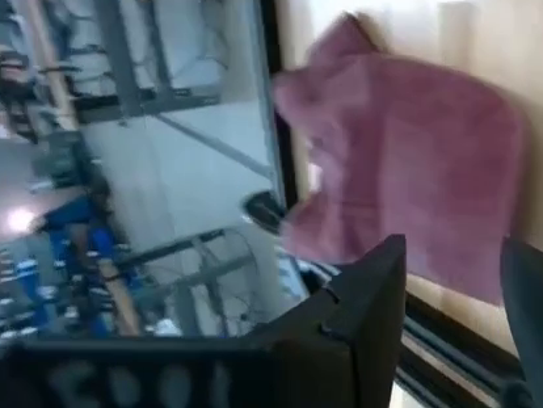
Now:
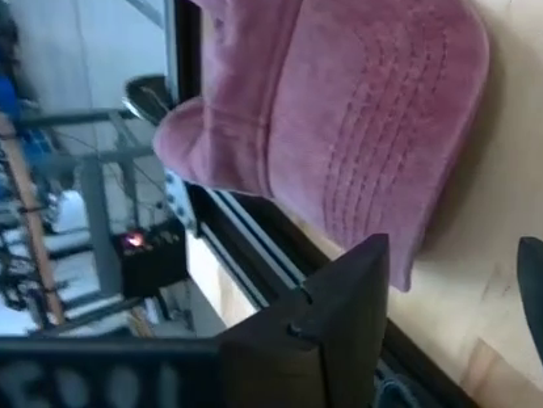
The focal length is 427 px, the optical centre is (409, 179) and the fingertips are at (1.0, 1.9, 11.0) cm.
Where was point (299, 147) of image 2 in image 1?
[403, 213]
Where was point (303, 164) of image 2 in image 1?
[409, 225]
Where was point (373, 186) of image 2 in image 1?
[462, 230]
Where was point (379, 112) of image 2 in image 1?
[455, 178]
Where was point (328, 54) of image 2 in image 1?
[412, 148]
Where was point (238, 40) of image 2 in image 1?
[350, 152]
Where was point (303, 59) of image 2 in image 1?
[395, 155]
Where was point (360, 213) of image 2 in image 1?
[456, 250]
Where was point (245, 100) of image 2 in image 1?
[360, 190]
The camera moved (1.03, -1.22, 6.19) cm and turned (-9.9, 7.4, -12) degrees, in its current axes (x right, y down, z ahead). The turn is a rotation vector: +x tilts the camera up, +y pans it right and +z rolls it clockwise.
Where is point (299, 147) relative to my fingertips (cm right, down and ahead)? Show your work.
In image 1: (403, 213)
Lens distortion: small
With the camera's turn undone = (403, 213) rotated by (9.9, -7.4, 12) degrees = (348, 132)
Shift in x = 348 - 299 = 49 px
Pixels from centre = 348 - 409 = -61 px
Depth = (focal length · move right - pixels from centre · move ahead) / shift = (427 · 1.03 - (-61) · 6.19) / 49 = (439.81 - (-377.59)) / 49 = 817.4 / 49 = 16.7 cm
Right of the camera = (x - centre x) · depth / focal length = (299 - 409) · 16.7 / 427 = -4.3 cm
Down from the camera = (y - centre y) · depth / focal length = (147 - 179) · 16.7 / 427 = -1.3 cm
From the fingertips = (right, down, depth) - fingertips = (-4.3, -1.3, 16.7) - (1.0, 1.9, 11.0) = (-5.3, -3.2, 5.7) cm
Would the fingertips close on that exact spot? no
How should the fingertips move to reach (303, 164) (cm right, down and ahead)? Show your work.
In image 1: (409, 225)
Lens distortion: small
With the camera's turn undone = (409, 225) rotated by (9.9, -7.4, 12) degrees = (352, 145)
Shift in x = 352 - 303 = 49 px
Pixels from centre = 352 - 409 = -57 px
Depth = (focal length · move right - pixels from centre · move ahead) / shift = (427 · 1.03 - (-57) · 6.19) / 49 = (439.81 - (-352.83)) / 49 = 792.64 / 49 = 16.2 cm
Right of the camera = (x - centre x) · depth / focal length = (303 - 409) · 16.2 / 427 = -4.0 cm
Down from the camera = (y - centre y) · depth / focal length = (164 - 179) · 16.2 / 427 = -0.6 cm
From the fingertips = (right, down, depth) - fingertips = (-4.0, -0.6, 16.2) - (1.0, 1.9, 11.0) = (-5.0, -2.5, 5.2) cm
Would the fingertips close on that exact spot? no
